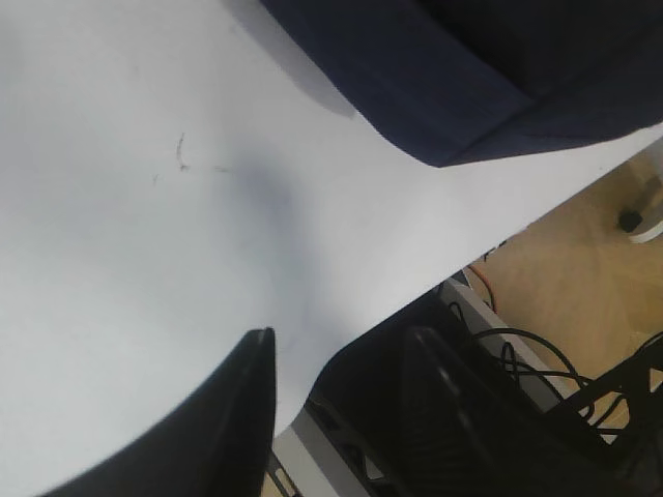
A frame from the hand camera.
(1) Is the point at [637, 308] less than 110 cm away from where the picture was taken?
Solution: No.
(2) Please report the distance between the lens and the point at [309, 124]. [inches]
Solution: 12.0 in.
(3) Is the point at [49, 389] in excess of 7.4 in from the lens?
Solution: Yes.
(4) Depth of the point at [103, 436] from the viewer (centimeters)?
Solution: 29.8 cm.
